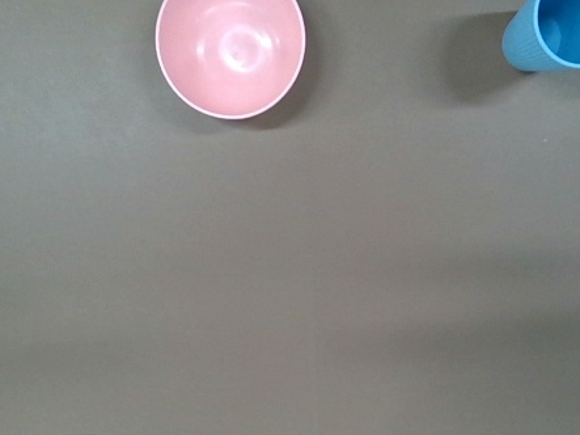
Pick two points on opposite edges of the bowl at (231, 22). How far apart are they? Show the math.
Actual size ≈ 13.5 cm
Edge pixels: (156, 38), (304, 38)
Size in pixels = 304 - 156 = 148 px
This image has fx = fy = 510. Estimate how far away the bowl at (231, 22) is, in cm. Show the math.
Depth = focal length * actual size / size in pixels = 510 * 13.5 / 148 = 46.5 cm
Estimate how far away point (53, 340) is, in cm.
58.3
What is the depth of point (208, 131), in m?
0.523
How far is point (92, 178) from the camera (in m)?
0.540
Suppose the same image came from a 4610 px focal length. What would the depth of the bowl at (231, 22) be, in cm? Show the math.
Depth = focal length * actual size / size in pixels = 4610 * 13.5 / 148 = 420.5 cm
